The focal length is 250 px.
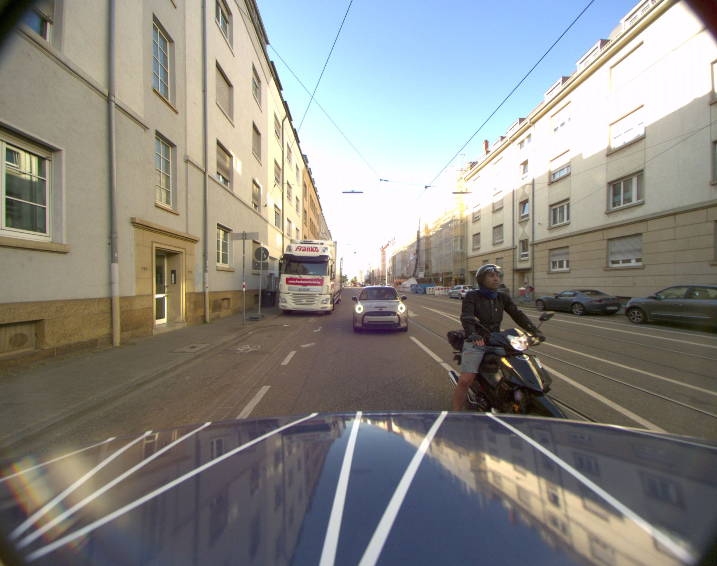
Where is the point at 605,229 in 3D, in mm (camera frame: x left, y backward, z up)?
(-14040, -14394, 3199)

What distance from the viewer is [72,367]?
15.2ft

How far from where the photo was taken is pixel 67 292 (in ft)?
15.5

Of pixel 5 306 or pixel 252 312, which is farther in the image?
pixel 252 312

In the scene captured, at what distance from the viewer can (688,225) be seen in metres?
10.9

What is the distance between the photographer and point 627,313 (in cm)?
989

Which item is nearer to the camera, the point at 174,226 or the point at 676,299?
the point at 174,226

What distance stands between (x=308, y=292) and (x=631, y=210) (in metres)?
17.1

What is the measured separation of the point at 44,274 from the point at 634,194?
2222cm

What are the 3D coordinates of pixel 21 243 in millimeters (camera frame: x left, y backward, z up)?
(5626, -4193, 700)

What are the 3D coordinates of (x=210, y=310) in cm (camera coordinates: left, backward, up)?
(566, -952, -93)

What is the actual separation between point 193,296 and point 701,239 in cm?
2012

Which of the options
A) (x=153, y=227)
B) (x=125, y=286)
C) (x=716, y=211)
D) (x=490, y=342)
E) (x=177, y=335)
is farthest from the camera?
(x=716, y=211)

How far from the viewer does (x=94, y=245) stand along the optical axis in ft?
17.1

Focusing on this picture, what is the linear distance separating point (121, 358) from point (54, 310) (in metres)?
1.38

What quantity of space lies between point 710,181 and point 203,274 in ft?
66.7

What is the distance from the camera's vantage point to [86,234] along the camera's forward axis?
16.6ft

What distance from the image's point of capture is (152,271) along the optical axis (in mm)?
6752

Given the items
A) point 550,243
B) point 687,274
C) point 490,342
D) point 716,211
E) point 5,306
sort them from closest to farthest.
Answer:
point 490,342, point 5,306, point 716,211, point 687,274, point 550,243

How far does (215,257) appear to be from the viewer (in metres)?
10.0

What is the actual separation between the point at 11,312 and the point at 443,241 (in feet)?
116

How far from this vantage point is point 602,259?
577 inches

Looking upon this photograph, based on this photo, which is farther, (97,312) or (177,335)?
(177,335)
